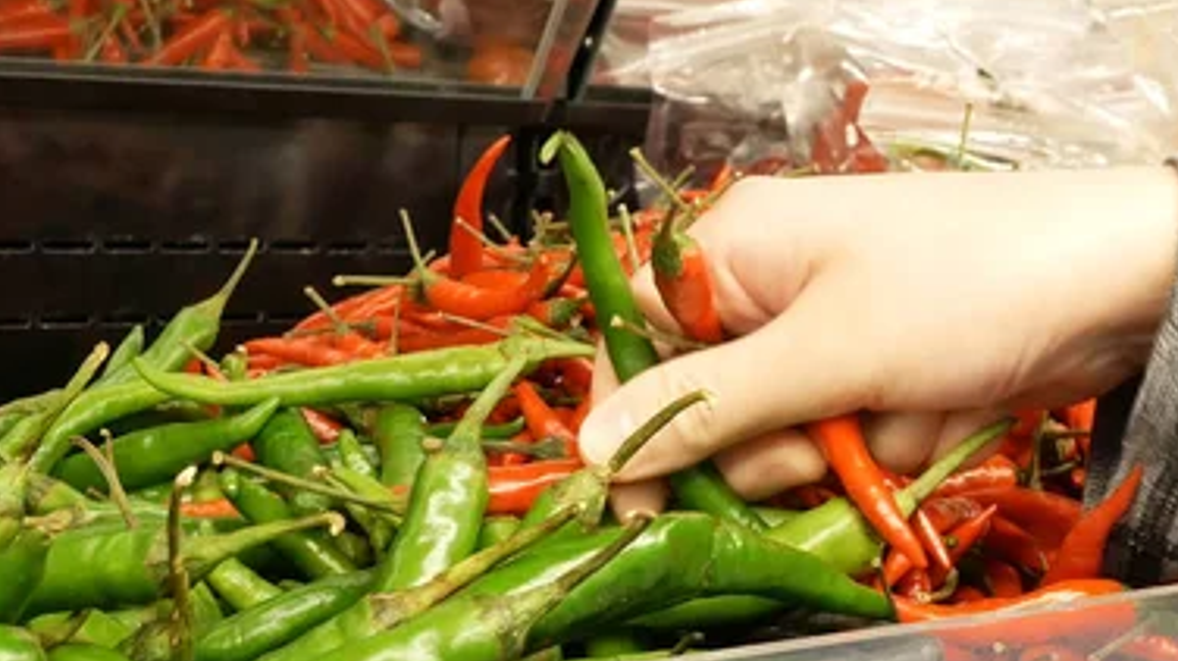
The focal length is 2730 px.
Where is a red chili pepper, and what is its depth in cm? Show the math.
Location: (1035, 615)
Endpoints: (903, 618), (1135, 609)
Span in the image = √((1135 - 903)² + (618 - 609)²) = 232 px
Physical span ≈ 4.9 cm
Distance from the camera = focal length × physical span / span in the image = 2730 × 4.9 / 232 = 57.7 cm
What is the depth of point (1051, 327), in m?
0.61
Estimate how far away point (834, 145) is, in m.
1.03
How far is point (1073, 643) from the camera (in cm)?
58.3
